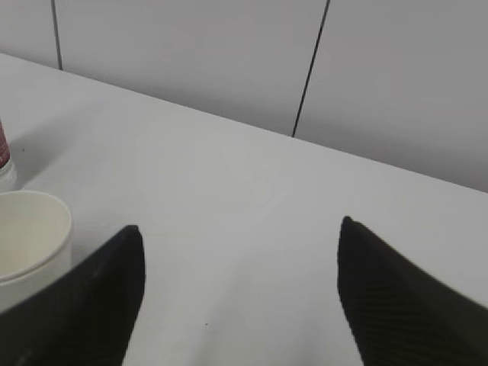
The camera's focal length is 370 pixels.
If the gripper sweeps from the far right of the camera view to the far left, does it pass the bottle at (8, 168) before or after passing its current position? -> after
Would the bottle at (8, 168) survive a crop that discards the left half of the image? -> no
